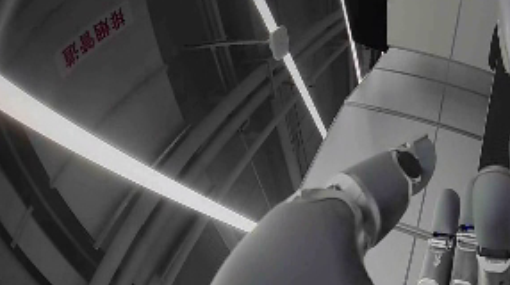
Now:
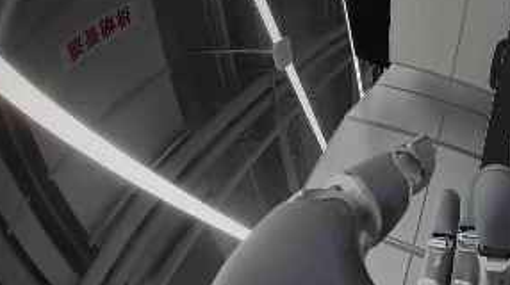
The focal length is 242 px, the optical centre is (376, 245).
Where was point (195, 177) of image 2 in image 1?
[196, 172]
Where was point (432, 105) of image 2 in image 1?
[432, 88]
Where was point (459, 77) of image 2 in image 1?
[458, 58]
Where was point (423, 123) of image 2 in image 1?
[423, 106]
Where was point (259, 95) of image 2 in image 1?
[257, 86]
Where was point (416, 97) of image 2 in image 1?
[415, 79]
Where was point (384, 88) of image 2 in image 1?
[382, 71]
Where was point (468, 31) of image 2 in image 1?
[465, 12]
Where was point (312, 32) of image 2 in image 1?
[308, 19]
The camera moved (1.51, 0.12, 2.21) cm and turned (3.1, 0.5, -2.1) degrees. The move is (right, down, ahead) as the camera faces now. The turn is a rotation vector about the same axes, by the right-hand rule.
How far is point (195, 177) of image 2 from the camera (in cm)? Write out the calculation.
Match in image 1: (196, 172)
Lens distortion: too large to triangulate
Estimated depth ≈ 169.5 cm
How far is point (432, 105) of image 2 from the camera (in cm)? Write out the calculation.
Match in image 1: (432, 88)
Lens distortion: too large to triangulate
Estimated depth ≈ 199.9 cm
